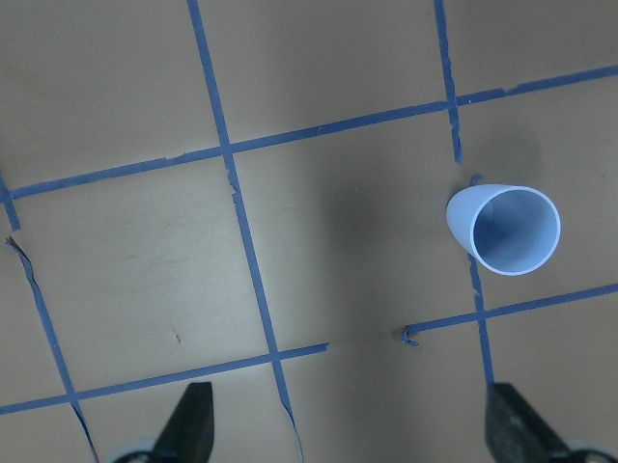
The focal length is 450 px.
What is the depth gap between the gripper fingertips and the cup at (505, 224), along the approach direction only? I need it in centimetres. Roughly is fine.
~31 cm
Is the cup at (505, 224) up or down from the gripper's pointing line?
up
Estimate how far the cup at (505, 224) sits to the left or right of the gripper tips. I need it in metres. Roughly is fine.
right 0.19 m
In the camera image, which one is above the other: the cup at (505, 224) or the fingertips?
the cup at (505, 224)
